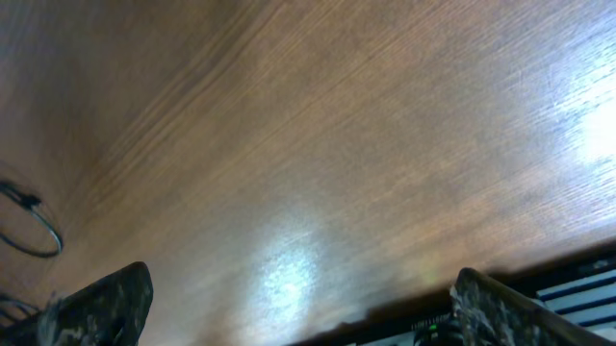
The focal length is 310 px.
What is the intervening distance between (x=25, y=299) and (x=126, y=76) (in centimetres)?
60.9

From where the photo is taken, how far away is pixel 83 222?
452mm

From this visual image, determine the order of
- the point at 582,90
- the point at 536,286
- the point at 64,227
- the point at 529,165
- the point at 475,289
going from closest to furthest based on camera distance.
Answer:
the point at 475,289, the point at 582,90, the point at 529,165, the point at 536,286, the point at 64,227

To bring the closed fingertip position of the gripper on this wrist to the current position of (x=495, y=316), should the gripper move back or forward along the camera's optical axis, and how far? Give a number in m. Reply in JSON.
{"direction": "back", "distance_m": 0.020}

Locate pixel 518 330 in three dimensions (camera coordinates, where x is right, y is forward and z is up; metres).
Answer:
(0.046, 0.067, -0.035)

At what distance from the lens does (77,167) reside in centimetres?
40.2

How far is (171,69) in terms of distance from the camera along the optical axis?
0.981 feet

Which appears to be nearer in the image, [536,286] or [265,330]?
[536,286]

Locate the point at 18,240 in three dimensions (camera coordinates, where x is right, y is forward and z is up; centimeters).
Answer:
(-49.1, 53.0, -11.9)

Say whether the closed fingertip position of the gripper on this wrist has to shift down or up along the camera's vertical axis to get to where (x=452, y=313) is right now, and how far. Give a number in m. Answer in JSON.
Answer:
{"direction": "down", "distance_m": 0.107}

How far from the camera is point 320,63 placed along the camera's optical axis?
10.12 inches

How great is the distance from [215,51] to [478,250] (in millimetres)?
304

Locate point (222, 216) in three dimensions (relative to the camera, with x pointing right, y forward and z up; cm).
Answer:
(-9.7, 36.6, -5.3)

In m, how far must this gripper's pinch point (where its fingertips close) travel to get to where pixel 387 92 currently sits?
0.197

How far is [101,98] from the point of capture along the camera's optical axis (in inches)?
13.35

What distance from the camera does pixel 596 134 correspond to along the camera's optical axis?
8.81 inches

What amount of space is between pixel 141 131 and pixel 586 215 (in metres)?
0.426

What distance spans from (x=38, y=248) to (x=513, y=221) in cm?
68.5

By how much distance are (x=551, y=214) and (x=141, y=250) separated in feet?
1.575

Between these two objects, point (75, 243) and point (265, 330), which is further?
point (75, 243)

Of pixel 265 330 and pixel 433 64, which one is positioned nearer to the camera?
pixel 433 64

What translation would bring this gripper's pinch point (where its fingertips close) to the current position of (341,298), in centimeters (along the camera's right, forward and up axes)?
(4.3, 27.6, -11.6)

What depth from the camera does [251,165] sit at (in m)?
0.322

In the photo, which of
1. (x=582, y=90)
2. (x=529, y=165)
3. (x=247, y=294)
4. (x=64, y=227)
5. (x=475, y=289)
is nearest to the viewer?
(x=475, y=289)

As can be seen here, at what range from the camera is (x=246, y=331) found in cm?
45.7

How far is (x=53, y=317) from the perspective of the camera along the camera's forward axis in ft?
0.207

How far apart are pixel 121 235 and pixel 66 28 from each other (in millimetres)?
269
